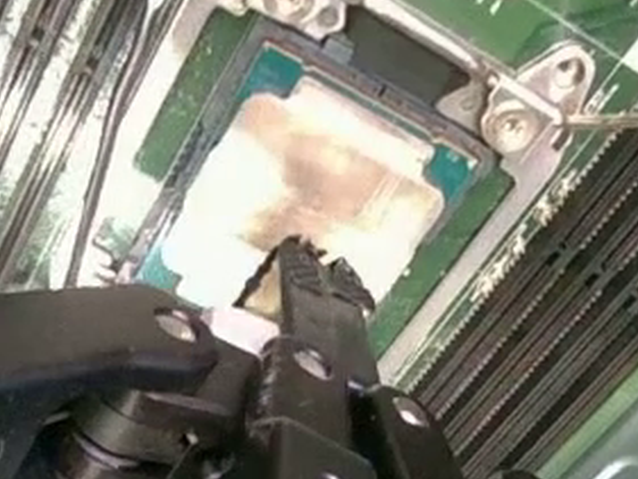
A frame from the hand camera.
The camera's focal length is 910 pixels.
Compare the depth of point (171, 459) and point (166, 146); which is closer to the camera? -> The nearer one is point (171, 459).
What's the z-distance of point (534, 296) from the camera? Roughly is fine. -> It's 189 mm away.
How far apart are point (166, 146) and point (294, 396) in real space, point to point? Roughly is fine. -> Estimated: 71 mm.
